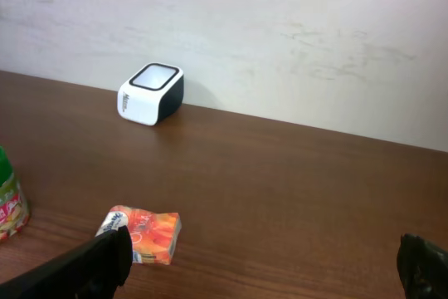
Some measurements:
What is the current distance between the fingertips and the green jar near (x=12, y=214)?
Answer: It measures 30.3 cm.
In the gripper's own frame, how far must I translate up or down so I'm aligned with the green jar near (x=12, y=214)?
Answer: It's 10.1 cm down.
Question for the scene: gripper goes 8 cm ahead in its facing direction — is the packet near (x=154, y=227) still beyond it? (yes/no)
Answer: yes
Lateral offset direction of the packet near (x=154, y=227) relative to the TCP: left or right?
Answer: My answer: left.
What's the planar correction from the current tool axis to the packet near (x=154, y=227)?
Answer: Move 10.7 cm left and 11.7 cm down.
